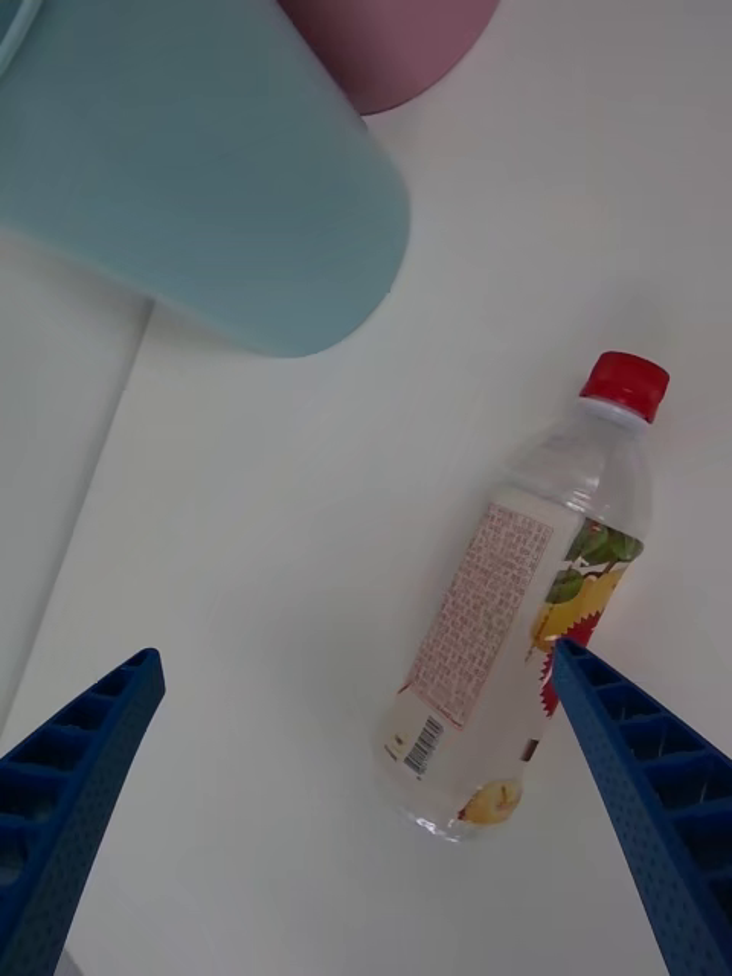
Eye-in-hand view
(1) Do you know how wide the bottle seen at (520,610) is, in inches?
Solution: The true width of the bottle seen at (520,610) is 2.3in.
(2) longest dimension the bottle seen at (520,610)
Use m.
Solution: Taking its longest dimension, the bottle seen at (520,610) measures about 0.208m.
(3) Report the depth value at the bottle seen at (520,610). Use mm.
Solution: From where the picture was taken, the bottle seen at (520,610) is about 231mm away.
